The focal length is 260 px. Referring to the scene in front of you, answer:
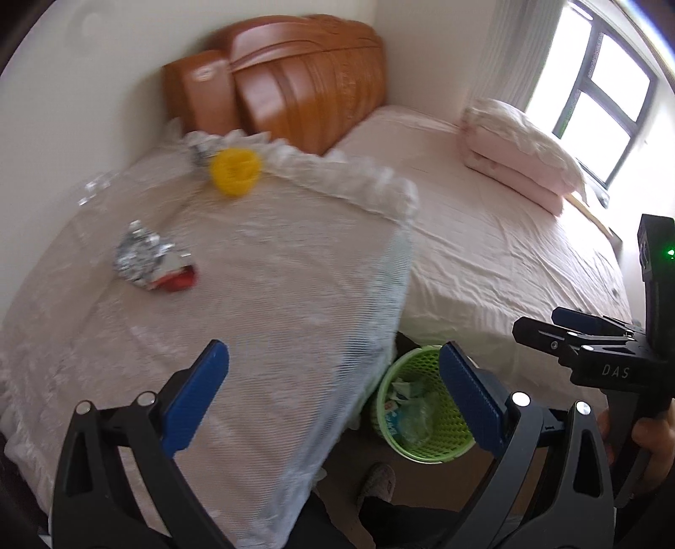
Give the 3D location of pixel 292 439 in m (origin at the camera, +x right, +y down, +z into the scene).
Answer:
(-0.034, 0.139, 0.186)

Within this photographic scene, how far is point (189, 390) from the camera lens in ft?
0.248

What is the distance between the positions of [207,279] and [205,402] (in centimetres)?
20.8

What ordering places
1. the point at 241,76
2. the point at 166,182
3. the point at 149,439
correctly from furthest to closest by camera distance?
the point at 241,76
the point at 166,182
the point at 149,439

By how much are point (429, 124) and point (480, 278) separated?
114.5cm

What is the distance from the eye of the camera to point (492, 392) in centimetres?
7.0

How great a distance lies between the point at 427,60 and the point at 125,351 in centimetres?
191.9

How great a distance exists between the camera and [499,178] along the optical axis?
1.033 m

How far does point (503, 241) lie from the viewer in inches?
31.99

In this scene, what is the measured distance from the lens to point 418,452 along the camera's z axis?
0.494 meters

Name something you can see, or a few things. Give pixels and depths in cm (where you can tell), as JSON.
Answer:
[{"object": "pink sheet", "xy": [506, 262], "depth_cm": 75.4}, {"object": "green mesh bin", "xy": [422, 414]}, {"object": "clear plastic scrap", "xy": [95, 190]}, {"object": "lace-covered table", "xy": [262, 304]}]

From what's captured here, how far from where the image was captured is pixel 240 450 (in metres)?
0.174

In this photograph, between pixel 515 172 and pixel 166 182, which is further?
pixel 515 172

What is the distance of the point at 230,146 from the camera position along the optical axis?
41.3 centimetres

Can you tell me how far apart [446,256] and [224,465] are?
2.466 feet

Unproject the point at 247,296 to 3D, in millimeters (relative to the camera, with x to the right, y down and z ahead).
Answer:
(-89, 22, 260)

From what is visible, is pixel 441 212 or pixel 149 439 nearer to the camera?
pixel 149 439

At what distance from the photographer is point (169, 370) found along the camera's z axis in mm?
205
